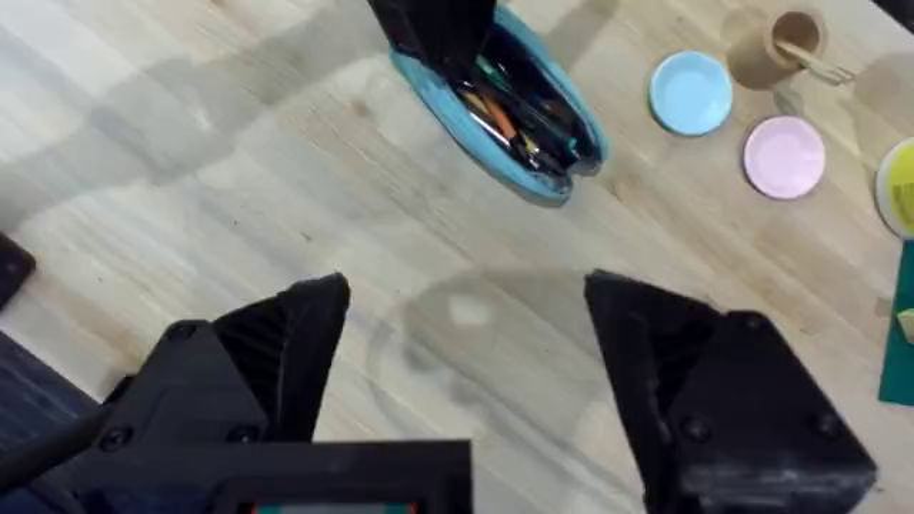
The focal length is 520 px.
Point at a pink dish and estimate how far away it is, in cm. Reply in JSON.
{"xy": [784, 154], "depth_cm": 50.6}
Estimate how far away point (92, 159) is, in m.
0.48
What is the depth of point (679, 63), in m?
0.50
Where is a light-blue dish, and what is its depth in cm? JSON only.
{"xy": [693, 92], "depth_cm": 50.1}
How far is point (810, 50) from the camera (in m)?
0.46
